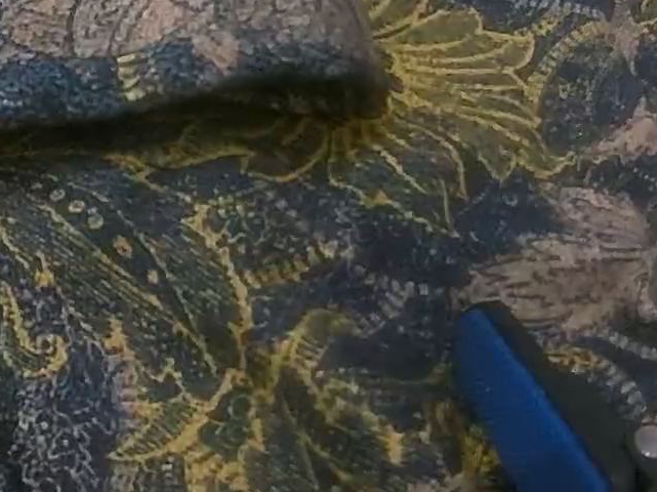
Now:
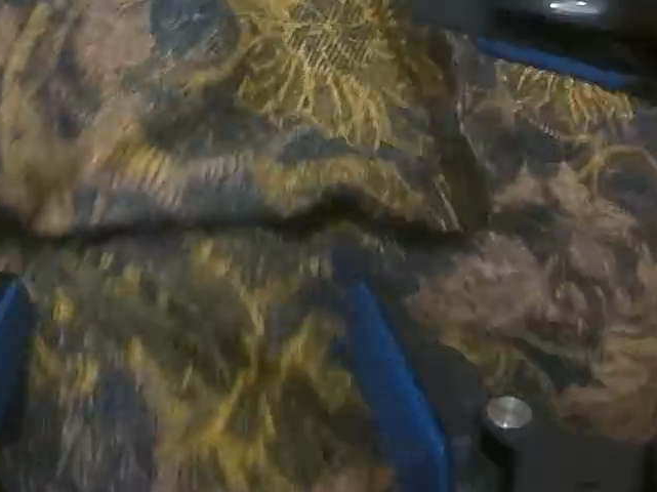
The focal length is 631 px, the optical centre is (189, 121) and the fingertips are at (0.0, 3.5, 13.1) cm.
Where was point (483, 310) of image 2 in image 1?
[557, 306]
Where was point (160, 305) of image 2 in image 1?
[149, 280]
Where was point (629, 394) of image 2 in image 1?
out of view
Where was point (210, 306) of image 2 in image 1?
[197, 286]
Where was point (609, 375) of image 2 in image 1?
out of view
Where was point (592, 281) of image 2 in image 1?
out of view
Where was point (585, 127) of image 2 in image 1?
out of view
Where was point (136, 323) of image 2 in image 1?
[120, 299]
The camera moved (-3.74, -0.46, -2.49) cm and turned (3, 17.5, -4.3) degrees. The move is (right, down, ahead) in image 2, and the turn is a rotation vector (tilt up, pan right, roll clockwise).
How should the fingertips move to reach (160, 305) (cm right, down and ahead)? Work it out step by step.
In image 1: (149, 280)
Lens distortion: small
Corrected for the turn = (149, 280) rotated by (-3, -17.5, 4.3) degrees = (-72, 318)
Shift in x = -72 - 160 = -232 px
Pixels from centre = -72 - 189 = -261 px
Depth = (focal length * move right - pixels from centre * move ahead) / shift = (631 * (-3.74) - (-261) * (-2.49)) / (-232) = (-2359.94 - 649.89) / (-232) = -3009.83 / (-232) = 13.0 cm
Right of the camera = (x - centre x) * depth / focal length = (160 - 189) * 13.0 / 631 = -0.6 cm
Down from the camera = (y - centre y) * depth / focal length = (305 - 121) * 13.0 / 631 = 3.8 cm
Offset = (right, down, depth) - fingertips = (-0.6, 3.8, 13.0) - (0.0, 3.5, 13.1) = (-0.6, 0.3, -0.1) cm
If I closed now, would that point be between the fingertips? yes
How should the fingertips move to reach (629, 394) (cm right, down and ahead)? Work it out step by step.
In image 1: out of view, so can't triangulate
Depth by eye ≈ 12.9 cm
Right of the camera ≈ 12.0 cm
Down from the camera ≈ 7.5 cm
Offset = (right, down, depth) - fingertips = (12.0, 7.5, 12.9) - (0.0, 3.5, 13.1) = (12.0, 4.0, -0.2) cm
If I closed now, would that point be between the fingertips? no
